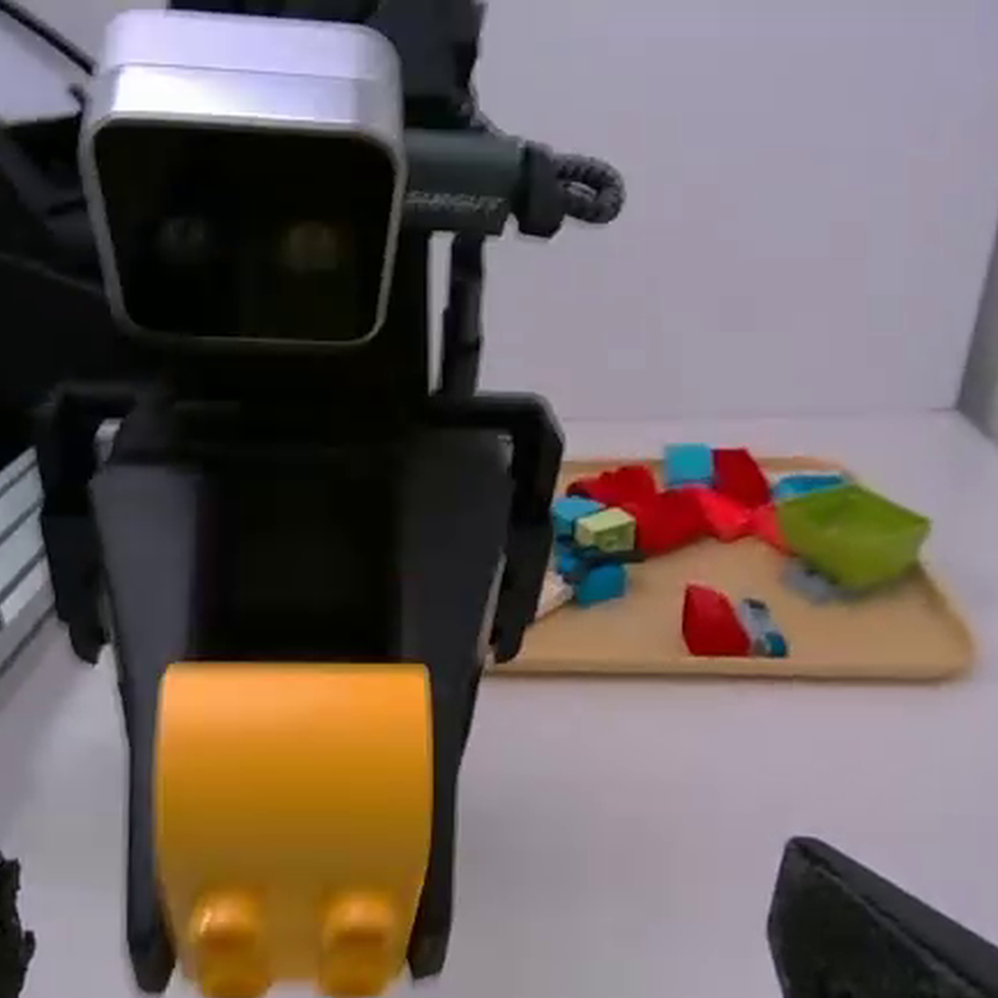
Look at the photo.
**How far across, left or right, is the yellow block from the jaws, in inches?**
0.5 inches left.

**Need depth of the yellow block from the camera. Measure in inches.**
4.2 inches.

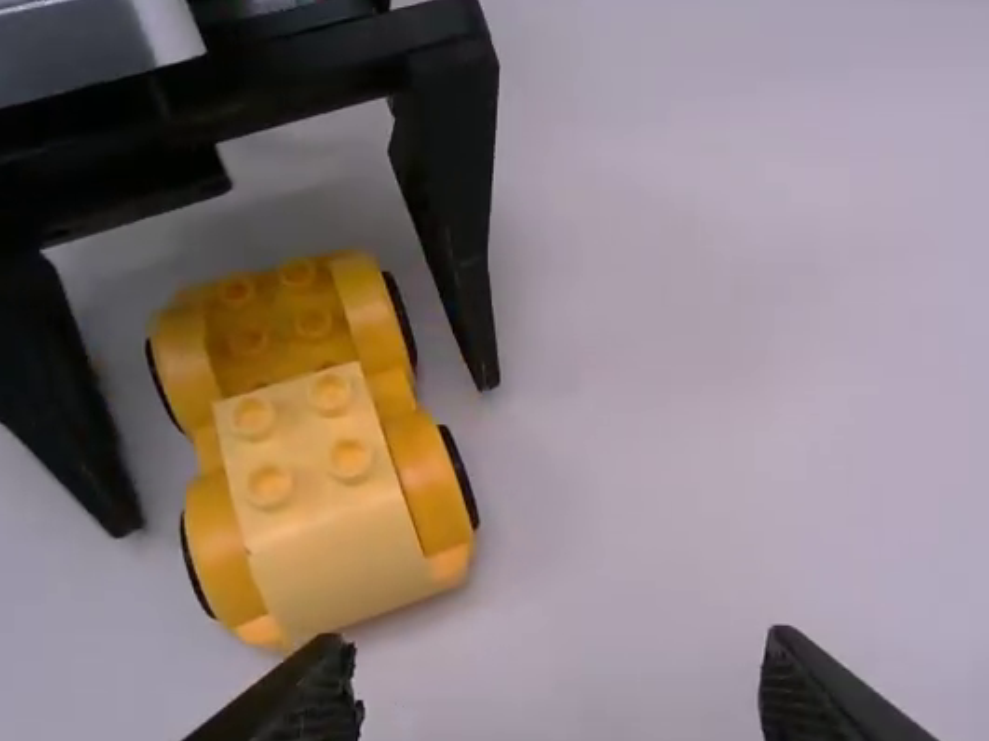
**How far across, left or right, is the paler yellow block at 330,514 from the jaws, in inches?**
1.8 inches left.

**Need depth of the paler yellow block from the camera. Measure in inches.**
5.8 inches.

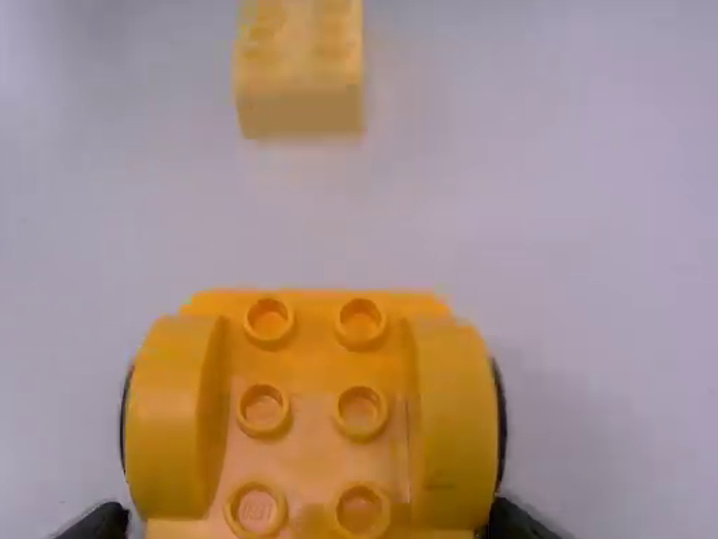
**How far across, left or right, is the plain yellow plastic block at 296,65 from the jaws, in inches?**
0.1 inches left.

**Need depth of the plain yellow plastic block at 296,65 from the camera. Measure in inches.**
5.1 inches.

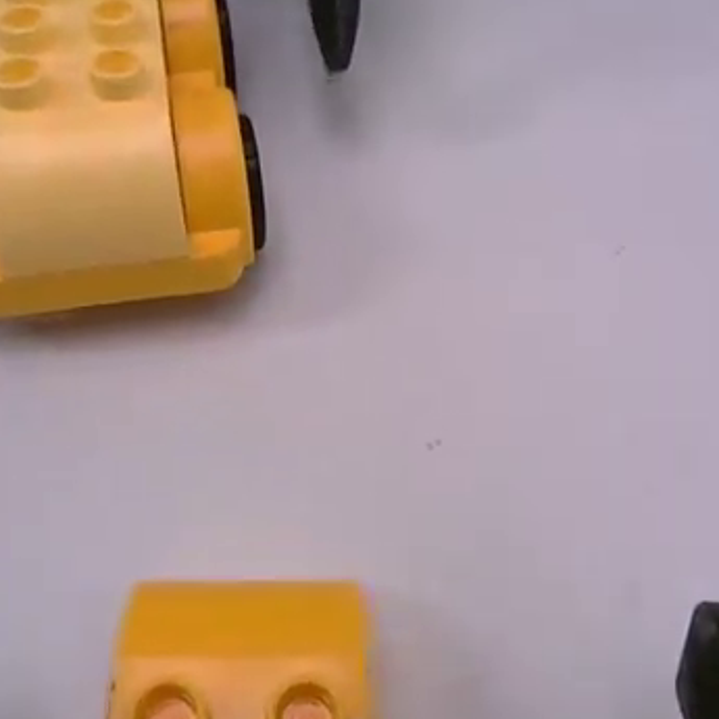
**How far across, left or right, is the yellow block at 240,711 from the jaws, in inches?**
0.4 inches left.

**Need depth of the yellow car at 92,178 from the camera. Measure in inches.**
5.3 inches.

